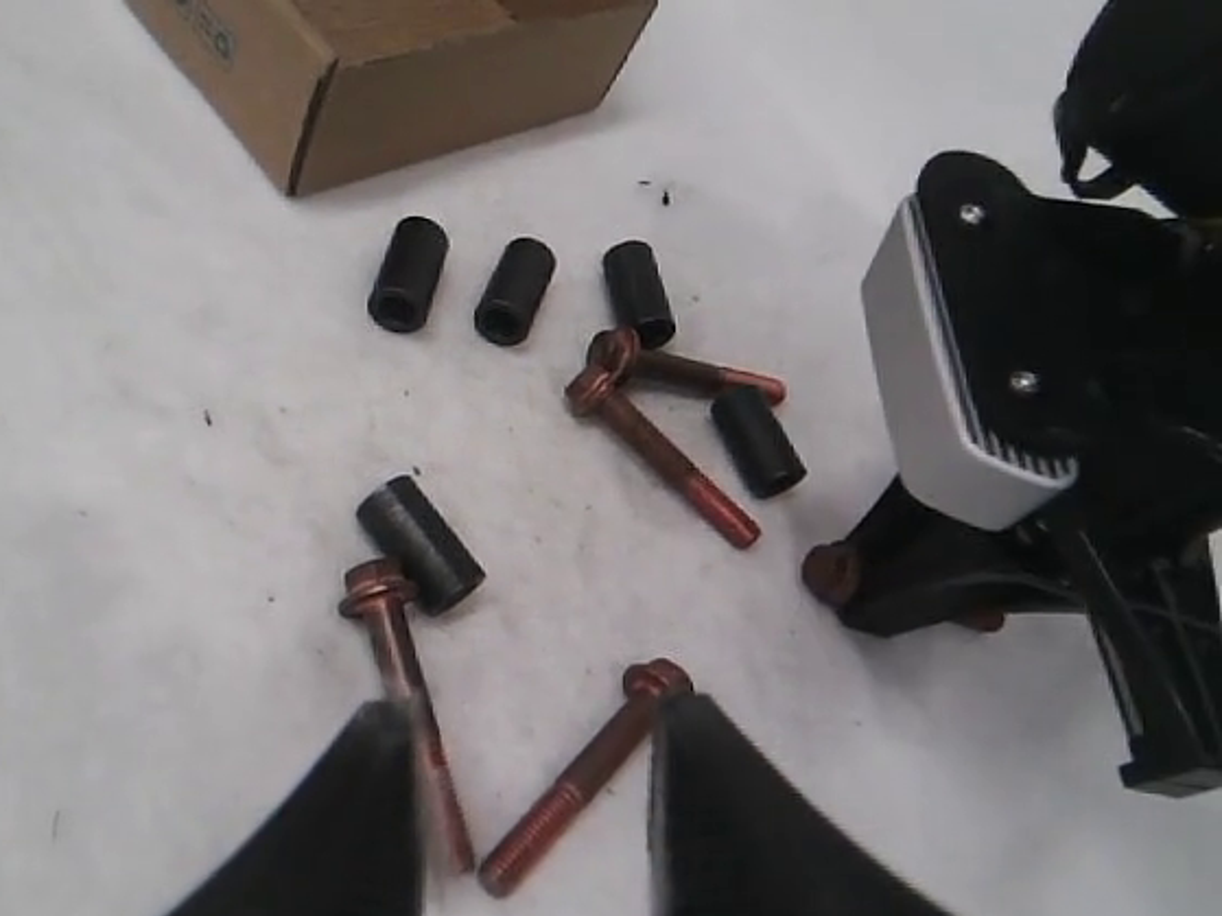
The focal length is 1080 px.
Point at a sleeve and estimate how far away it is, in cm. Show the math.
Location: (420, 541)
Edges: (376, 488), (460, 600)
Apparent size = √((460 - 376)² + (600 - 488)²) = 140 px
Physical size ≈ 3.5 cm
Depth = focal length · physical size / apparent size = 1080 · 3.5 / 140 = 27.0 cm
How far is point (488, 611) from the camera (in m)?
0.279
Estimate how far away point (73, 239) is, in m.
0.288
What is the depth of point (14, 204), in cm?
28.6
